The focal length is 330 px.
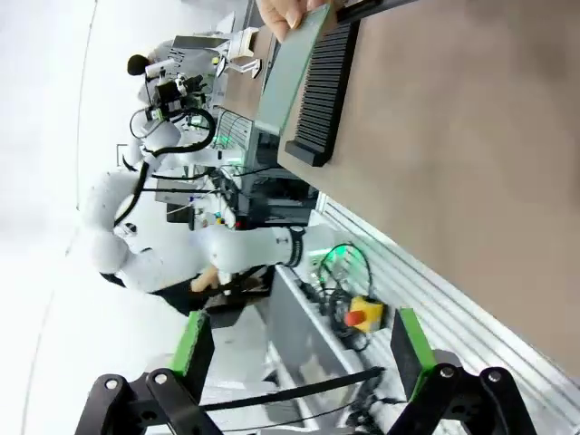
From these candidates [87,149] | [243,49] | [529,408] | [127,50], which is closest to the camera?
[529,408]

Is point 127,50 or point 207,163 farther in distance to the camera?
point 127,50

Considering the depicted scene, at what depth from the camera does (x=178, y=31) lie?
3773 mm

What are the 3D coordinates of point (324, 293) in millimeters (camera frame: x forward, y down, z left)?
(1008, 218, -105)

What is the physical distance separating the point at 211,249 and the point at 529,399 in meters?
0.82

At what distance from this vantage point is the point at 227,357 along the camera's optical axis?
10.043 ft

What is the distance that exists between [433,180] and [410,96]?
164 millimetres

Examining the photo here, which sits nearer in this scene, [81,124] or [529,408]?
[529,408]

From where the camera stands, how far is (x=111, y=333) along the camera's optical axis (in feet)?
9.72

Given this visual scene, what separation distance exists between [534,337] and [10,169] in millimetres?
5691

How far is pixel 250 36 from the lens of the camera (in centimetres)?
187.7

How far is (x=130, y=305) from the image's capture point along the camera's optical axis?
3471mm

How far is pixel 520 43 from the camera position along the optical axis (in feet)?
1.05

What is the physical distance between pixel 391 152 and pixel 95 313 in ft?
12.07

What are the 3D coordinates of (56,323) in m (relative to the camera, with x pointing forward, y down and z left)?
(2.750, 1.071, 2.507)

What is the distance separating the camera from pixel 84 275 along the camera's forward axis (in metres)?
3.63

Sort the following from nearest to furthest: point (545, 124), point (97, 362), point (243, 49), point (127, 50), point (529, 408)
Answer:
point (545, 124)
point (529, 408)
point (243, 49)
point (97, 362)
point (127, 50)

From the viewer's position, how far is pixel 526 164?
0.34 meters

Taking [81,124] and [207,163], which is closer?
[207,163]

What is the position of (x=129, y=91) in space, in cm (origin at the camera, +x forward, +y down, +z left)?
(392.4, -183.2, 225.8)

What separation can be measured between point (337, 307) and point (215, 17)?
14.631 feet

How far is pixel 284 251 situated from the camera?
967mm

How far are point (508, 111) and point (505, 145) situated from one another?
0.156 feet
